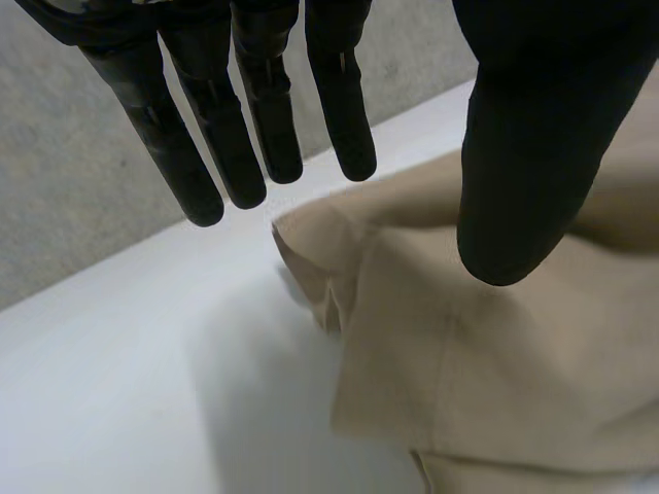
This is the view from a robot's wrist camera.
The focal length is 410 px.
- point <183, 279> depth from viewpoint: 0.392 m
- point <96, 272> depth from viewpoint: 0.500 m
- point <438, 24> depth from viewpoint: 0.652 m
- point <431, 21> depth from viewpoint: 0.644 m
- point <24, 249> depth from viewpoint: 0.493 m
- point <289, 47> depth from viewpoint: 0.562 m
